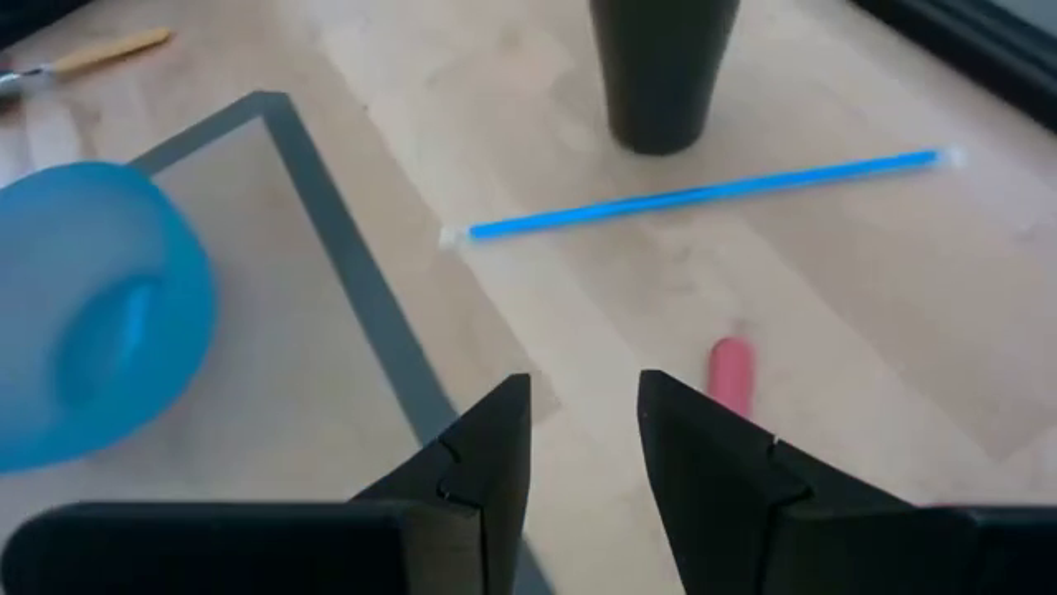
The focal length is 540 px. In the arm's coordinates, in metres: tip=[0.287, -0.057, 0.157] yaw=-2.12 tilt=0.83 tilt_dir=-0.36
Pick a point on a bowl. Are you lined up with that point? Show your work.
Bowl: at (124, 323)
Where the gripper would land, going straight down: (622, 486)
Gap right in the image ~ -0.302 m
Gap up in the image ~ 0.102 m
Image right, in the arm's axes = (cos(yaw), sin(yaw)) = (cos(-2.12), sin(-2.12)) = (-0.522, -0.853)
Image up, in the arm's axes = (-sin(yaw), cos(yaw)) = (0.853, -0.522)
Move = gap right * image right + gap up * image up = -0.302 * (-0.522, -0.853) + 0.102 * (0.853, -0.522) = (0.245, 0.204) m
New position = tip + move = (0.287, -0.057) + (0.245, 0.204) = (0.532, 0.147) m
Distance to move = sqrt(0.245**2 + 0.204**2) = 0.319 m
Lined up (within 0.02 m)? 0.319 >= 0.02, so no
